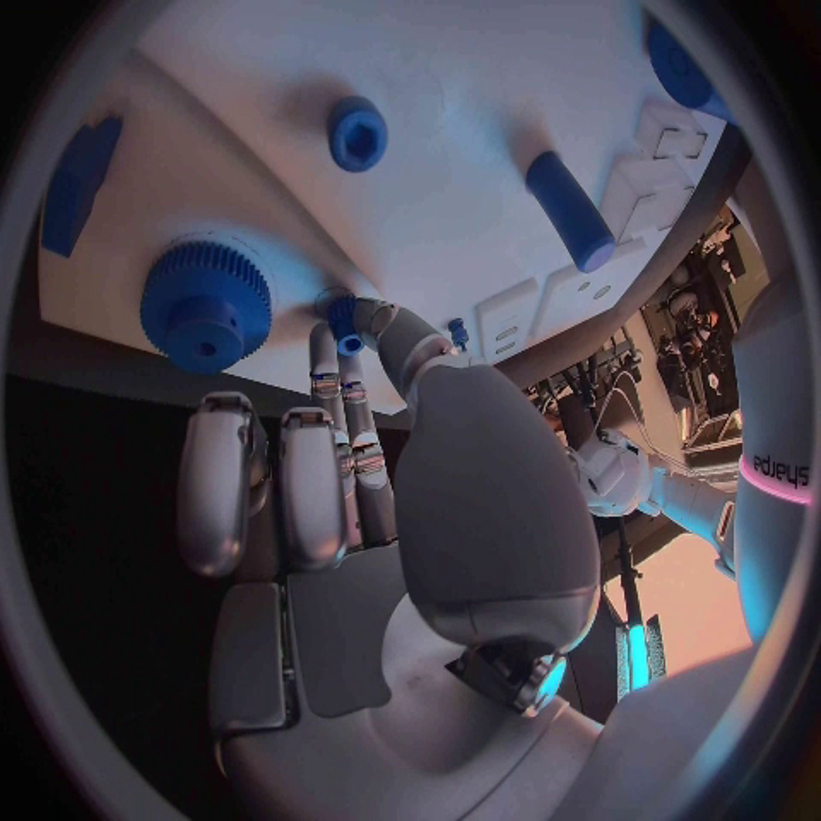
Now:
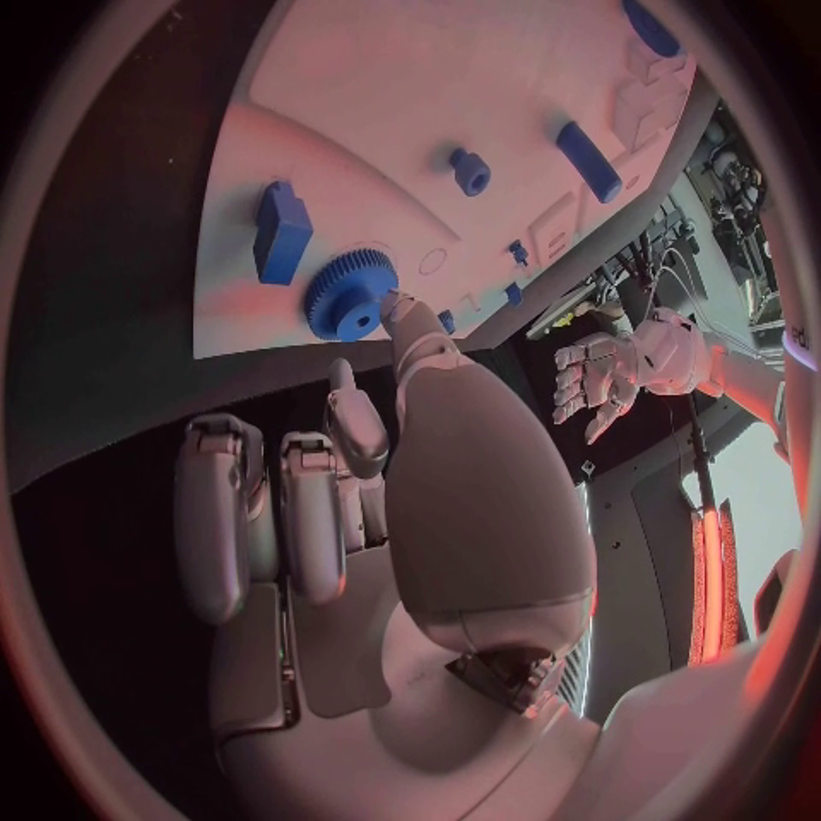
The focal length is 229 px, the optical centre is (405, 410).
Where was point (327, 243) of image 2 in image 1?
[169, 217]
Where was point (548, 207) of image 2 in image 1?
[502, 288]
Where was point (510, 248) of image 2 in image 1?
[449, 326]
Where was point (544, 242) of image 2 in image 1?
[492, 331]
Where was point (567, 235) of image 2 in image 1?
[519, 331]
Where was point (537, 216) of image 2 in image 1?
[488, 295]
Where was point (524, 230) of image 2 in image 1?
[469, 307]
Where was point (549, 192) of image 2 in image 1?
[508, 267]
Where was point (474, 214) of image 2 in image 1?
[387, 243]
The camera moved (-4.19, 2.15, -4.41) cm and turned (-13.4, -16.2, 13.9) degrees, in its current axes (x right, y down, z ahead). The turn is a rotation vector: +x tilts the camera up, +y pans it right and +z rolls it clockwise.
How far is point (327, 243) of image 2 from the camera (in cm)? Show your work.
Same point in image 1: (169, 217)
Lens distortion: too large to triangulate
Estimated depth ≈ 9.8 cm
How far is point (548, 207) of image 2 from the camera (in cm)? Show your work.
Same point in image 1: (502, 288)
Lens distortion: too large to triangulate
Estimated depth ≈ 15.5 cm
